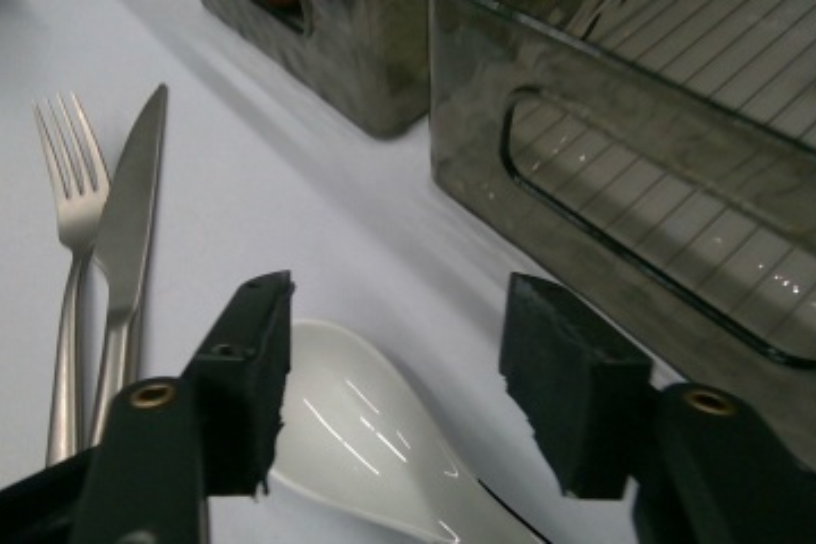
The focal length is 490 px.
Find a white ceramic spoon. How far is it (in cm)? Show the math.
Position in the image: (368, 459)
Edges: (332, 505), (432, 420)
Span in the image = √((432 − 332)² + (505 − 420)²) = 131 px
Real span ≈ 3.2 cm
Distance = focal length × real span / span in the image = 490 × 3.2 / 131 = 12.0 cm
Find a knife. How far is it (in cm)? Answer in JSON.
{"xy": [123, 239], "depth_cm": 18.3}
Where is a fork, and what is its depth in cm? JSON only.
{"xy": [73, 159], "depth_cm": 21.3}
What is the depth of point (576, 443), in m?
0.07
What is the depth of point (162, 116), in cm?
21.7
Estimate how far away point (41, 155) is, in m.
0.22
